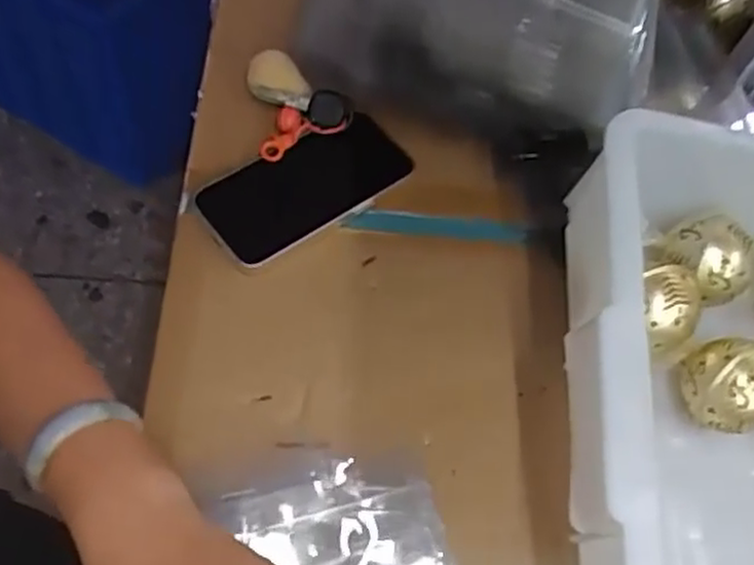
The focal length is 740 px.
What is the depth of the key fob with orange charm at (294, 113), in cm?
51.8
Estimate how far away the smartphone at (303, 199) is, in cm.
50.0
